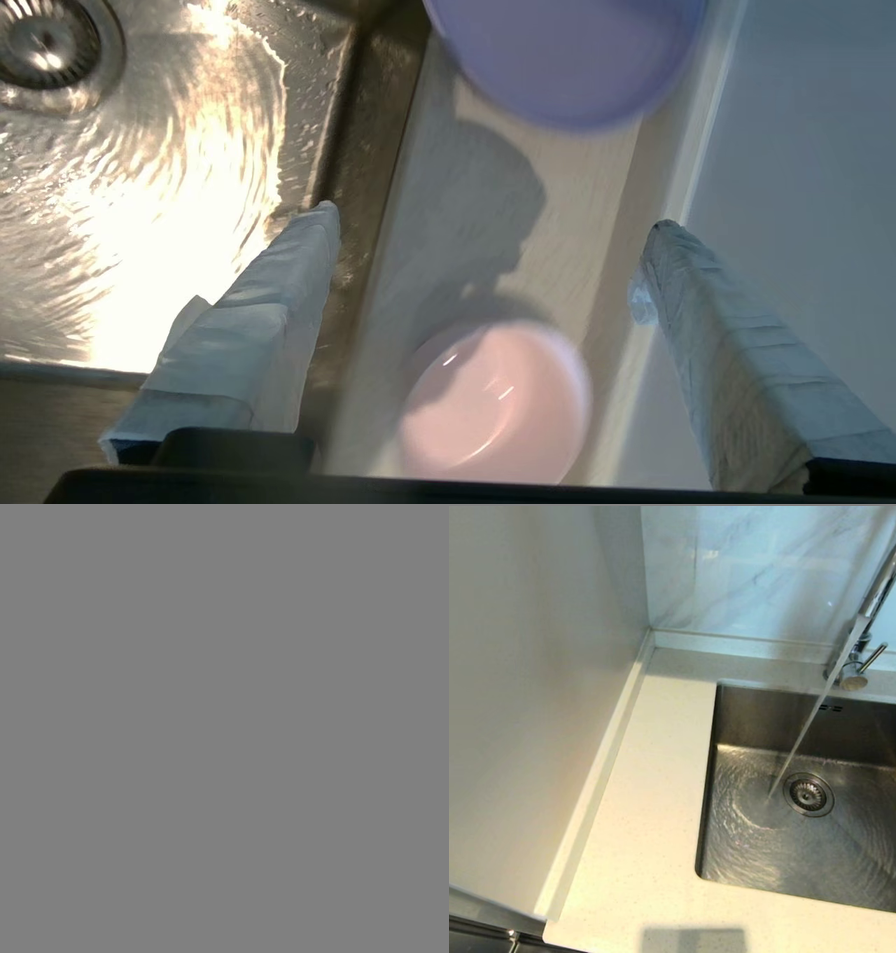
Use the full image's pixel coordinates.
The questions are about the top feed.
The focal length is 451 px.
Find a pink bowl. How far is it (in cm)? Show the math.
Location: (494, 402)
Endpoints: (407, 396), (589, 405)
Size in pixels = sqrt((589 - 407)^2 + (405 - 396)^2) = 182 px
True size: about 12.3 cm
Distance = focal length * true size / size in pixels = 451 * 12.3 / 182 = 30.5 cm
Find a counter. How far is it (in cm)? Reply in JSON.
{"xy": [560, 210], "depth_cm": 31.7}
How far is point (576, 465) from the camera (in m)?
0.32
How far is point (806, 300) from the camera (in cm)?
22.3
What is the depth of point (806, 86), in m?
0.24
